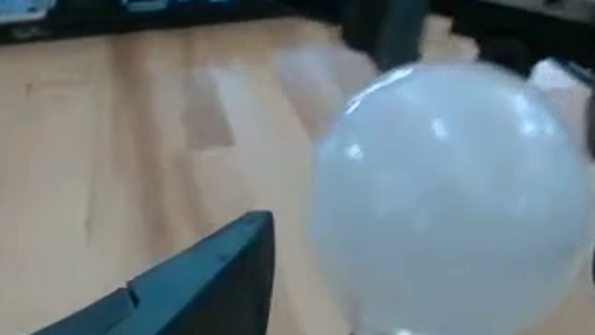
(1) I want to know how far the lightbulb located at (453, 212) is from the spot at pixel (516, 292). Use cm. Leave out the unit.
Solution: 1.7
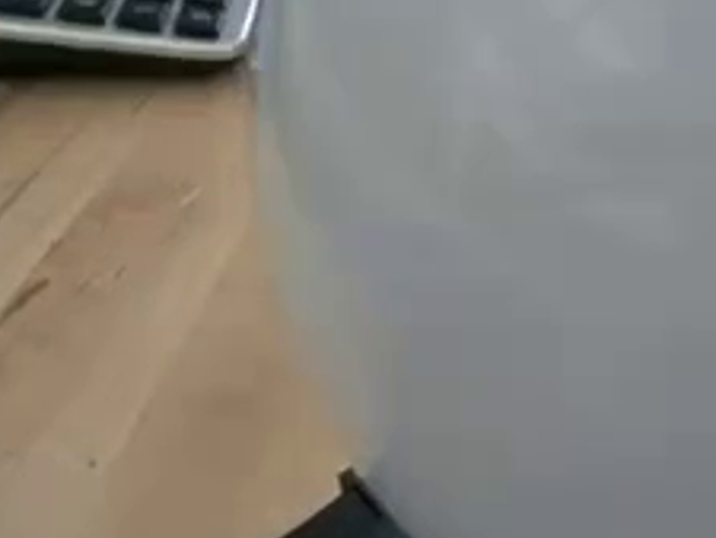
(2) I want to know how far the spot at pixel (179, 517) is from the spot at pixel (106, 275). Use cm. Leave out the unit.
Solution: 5.7
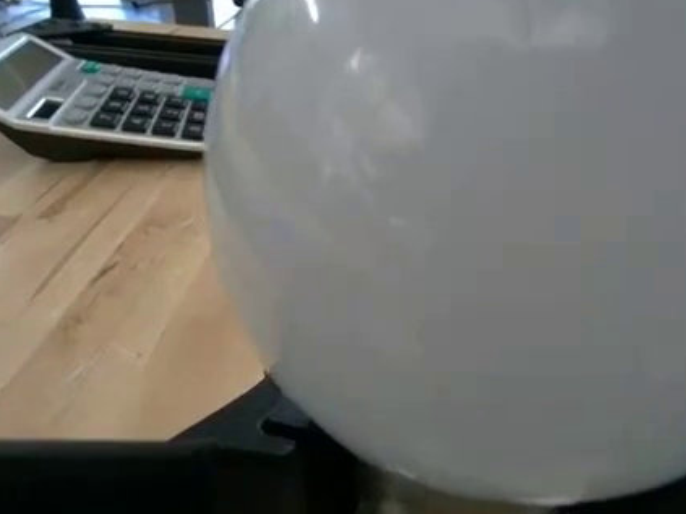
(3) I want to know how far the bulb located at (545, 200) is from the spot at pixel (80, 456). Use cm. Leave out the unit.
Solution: 4.1
